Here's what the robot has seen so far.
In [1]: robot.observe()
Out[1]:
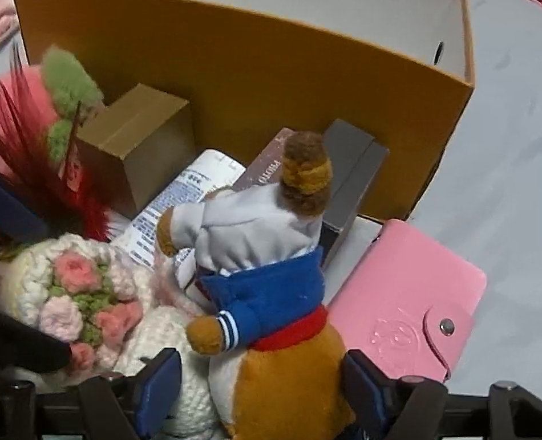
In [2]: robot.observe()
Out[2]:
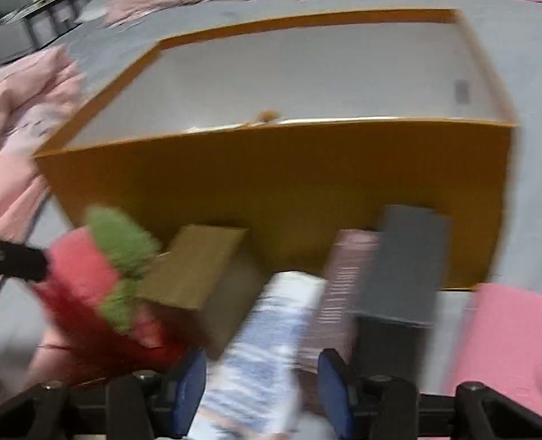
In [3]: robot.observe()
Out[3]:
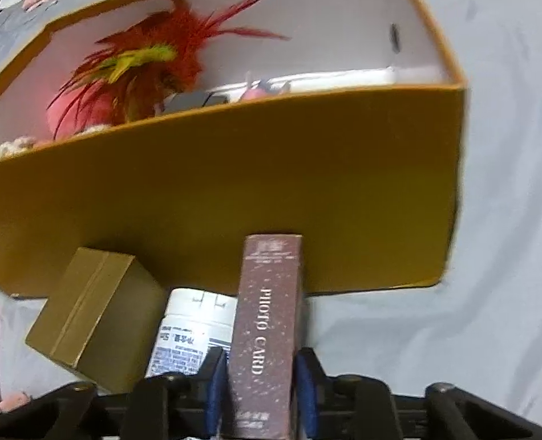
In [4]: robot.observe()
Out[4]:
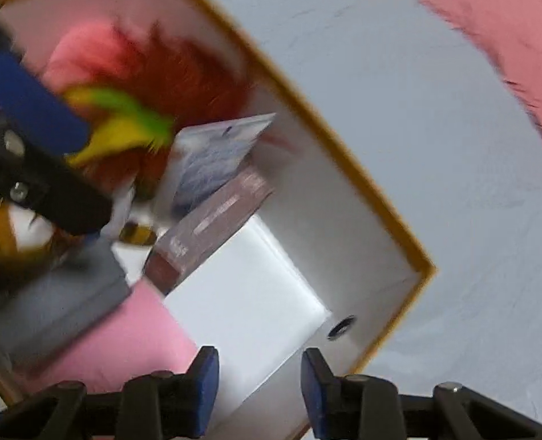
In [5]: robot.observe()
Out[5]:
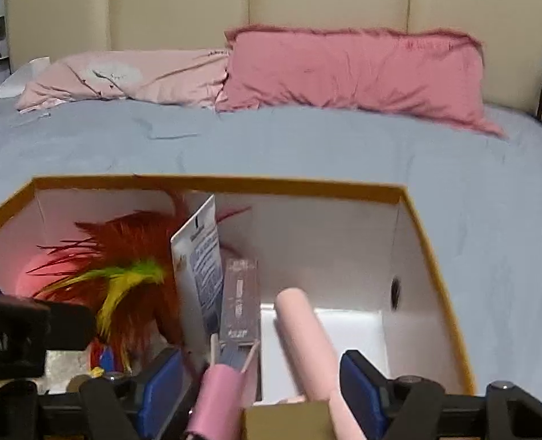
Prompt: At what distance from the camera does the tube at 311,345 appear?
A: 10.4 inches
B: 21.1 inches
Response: A

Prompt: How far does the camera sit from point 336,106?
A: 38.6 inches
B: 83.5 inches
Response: A

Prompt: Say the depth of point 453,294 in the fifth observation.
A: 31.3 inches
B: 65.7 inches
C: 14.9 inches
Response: C

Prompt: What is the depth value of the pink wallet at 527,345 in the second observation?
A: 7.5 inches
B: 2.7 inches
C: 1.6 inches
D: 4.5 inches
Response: A

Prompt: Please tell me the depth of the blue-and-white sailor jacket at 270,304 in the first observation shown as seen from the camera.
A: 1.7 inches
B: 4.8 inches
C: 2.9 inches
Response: B

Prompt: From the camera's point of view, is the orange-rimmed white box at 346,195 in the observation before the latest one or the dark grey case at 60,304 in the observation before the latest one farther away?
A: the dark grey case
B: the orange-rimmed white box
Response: B

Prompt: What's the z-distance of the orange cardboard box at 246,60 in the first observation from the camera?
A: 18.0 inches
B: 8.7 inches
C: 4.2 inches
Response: B

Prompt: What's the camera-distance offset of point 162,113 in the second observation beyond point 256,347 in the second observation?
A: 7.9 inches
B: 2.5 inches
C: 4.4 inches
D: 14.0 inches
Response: A

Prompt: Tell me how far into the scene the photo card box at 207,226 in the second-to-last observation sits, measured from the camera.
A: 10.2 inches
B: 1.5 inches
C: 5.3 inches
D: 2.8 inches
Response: A

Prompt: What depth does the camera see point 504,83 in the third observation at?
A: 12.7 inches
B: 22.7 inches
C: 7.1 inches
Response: A

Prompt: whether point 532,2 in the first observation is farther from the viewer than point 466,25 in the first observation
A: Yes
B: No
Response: A

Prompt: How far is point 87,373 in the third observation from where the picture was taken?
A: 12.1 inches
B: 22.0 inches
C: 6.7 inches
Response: C

